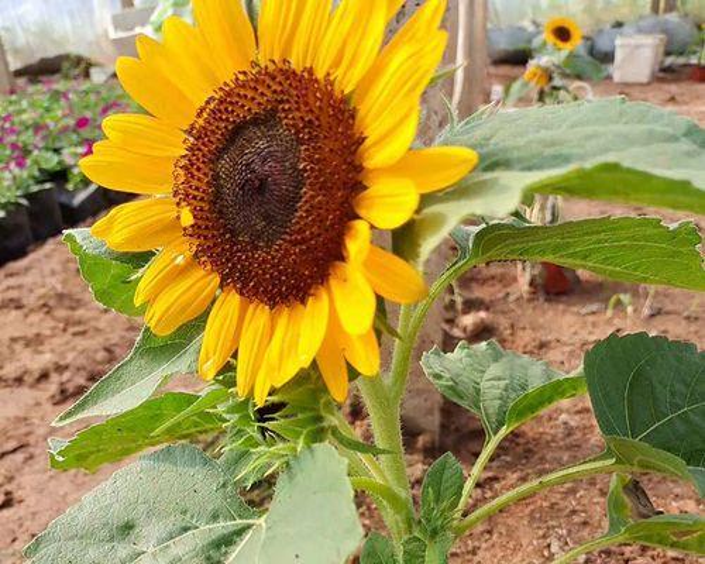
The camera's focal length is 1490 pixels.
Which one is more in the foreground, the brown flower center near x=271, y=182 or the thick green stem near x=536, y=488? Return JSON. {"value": "brown flower center"}
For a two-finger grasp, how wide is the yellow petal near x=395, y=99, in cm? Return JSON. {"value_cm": 1.9}
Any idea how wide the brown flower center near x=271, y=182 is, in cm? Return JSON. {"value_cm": 8.7}
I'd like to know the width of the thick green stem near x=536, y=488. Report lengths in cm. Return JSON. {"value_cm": 0.5}
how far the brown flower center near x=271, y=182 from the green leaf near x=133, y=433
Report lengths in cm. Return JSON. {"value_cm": 15.7}
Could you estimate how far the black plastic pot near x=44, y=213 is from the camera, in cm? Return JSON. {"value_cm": 209.9}
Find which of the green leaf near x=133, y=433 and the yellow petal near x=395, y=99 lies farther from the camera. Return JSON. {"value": "green leaf"}
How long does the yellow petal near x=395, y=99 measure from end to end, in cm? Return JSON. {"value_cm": 5.2}
